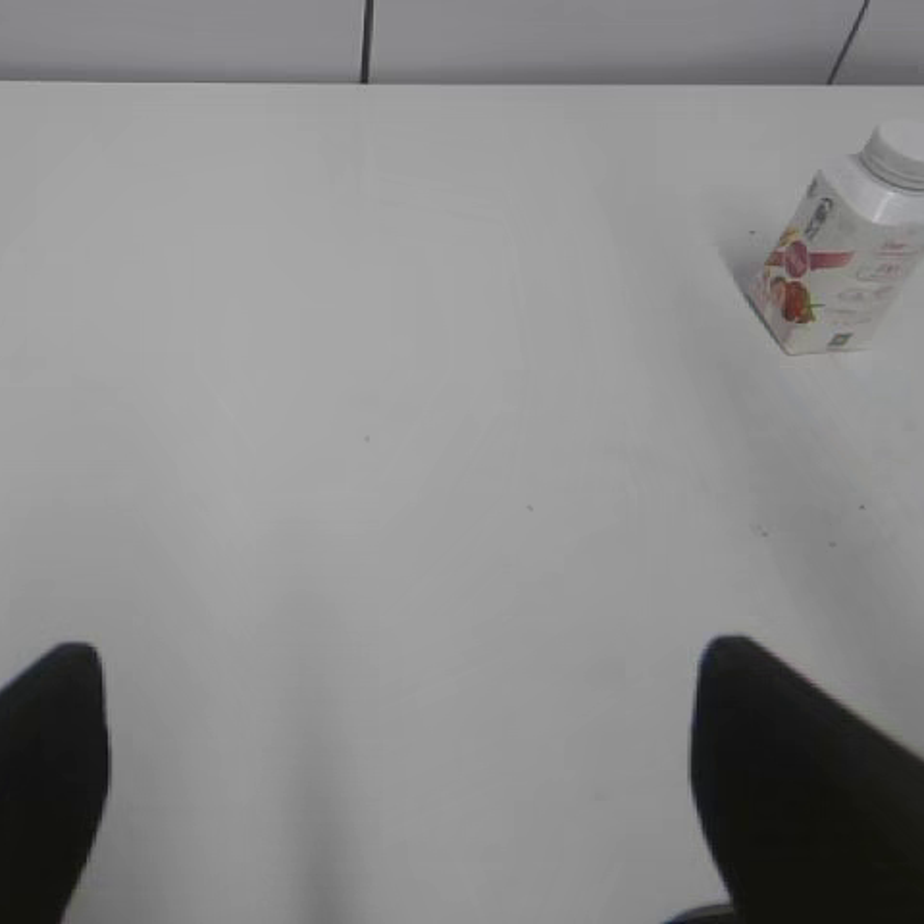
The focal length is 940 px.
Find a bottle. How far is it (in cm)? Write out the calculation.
Position in the image: (869, 216)
Opposite edges: (800, 202), (909, 271)
Span in the image = sqrt((909 - 800)**2 + (271 - 202)**2) = 129 px
Real span ~ 6.6 cm
Depth = focal length * real span / span in the image = 940 * 6.6 / 129 = 48.1 cm
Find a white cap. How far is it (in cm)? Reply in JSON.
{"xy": [907, 153], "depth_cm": 46.6}
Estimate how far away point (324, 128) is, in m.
0.66
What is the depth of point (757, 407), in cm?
51.0
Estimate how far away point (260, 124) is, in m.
0.66
